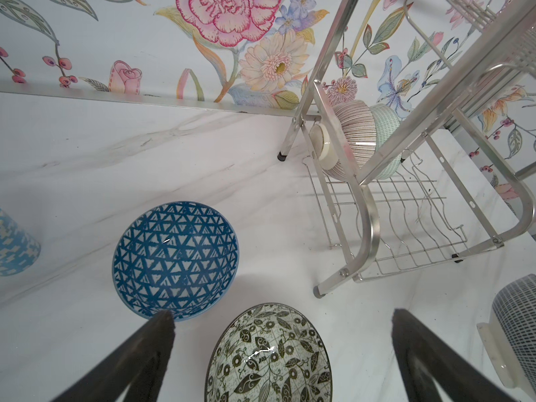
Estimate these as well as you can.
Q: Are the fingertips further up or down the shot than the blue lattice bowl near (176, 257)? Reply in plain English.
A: The fingertips are further down in the shot.
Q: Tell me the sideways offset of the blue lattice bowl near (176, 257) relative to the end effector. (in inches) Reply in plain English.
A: The lateral move that lines the hand up with the blue lattice bowl near (176, 257) is 5 inches left.
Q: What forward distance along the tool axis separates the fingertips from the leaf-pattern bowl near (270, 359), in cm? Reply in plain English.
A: Looking down the gripper's axis, the fingertips are behind the leaf-pattern bowl near (270, 359) by 9 centimetres.
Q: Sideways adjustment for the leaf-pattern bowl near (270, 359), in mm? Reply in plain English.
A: With respect to the gripper tips, the lateral displacement of the leaf-pattern bowl near (270, 359) is 13 millimetres left.
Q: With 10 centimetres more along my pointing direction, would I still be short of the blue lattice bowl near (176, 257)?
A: yes
